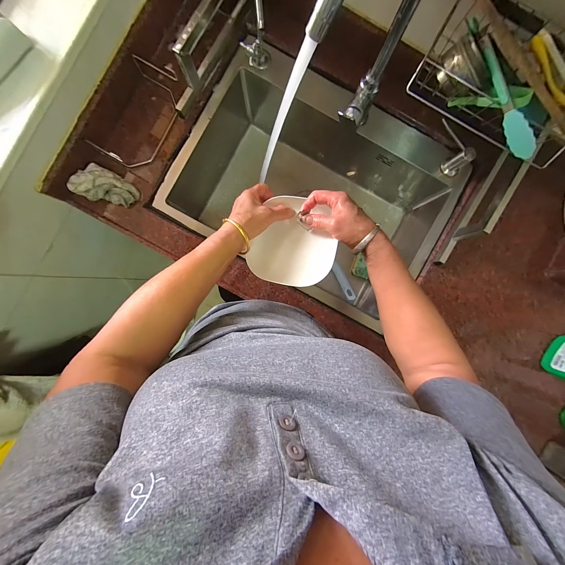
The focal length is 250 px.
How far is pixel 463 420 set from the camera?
9.22 inches

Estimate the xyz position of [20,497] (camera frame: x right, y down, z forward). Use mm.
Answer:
(-154, 127, 144)

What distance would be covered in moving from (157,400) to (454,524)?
0.680ft

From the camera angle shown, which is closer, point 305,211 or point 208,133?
point 305,211

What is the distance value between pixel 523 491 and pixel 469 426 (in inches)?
2.77

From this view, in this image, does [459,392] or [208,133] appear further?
[208,133]

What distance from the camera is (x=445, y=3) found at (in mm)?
403

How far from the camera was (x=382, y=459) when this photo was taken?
0.570ft

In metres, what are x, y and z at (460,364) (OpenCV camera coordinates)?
(0.240, 0.110, 0.330)

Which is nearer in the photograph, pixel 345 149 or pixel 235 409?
pixel 235 409

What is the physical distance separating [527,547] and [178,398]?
0.23 m

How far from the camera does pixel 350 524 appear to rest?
12.8cm

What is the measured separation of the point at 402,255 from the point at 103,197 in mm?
708

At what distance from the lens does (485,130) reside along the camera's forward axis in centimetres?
43.3

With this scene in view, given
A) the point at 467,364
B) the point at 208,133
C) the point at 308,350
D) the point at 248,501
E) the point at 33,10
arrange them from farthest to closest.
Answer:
the point at 208,133 → the point at 33,10 → the point at 467,364 → the point at 308,350 → the point at 248,501

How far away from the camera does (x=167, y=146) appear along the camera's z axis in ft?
1.77

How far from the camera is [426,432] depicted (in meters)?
0.18

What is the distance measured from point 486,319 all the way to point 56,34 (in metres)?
0.99

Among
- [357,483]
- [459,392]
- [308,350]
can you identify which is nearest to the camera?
[357,483]

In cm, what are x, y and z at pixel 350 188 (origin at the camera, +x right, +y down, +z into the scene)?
(19.7, -27.2, 70.6)

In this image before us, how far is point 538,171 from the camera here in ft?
1.74

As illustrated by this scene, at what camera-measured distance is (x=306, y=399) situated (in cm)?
20.0

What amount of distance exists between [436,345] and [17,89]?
2.595 ft
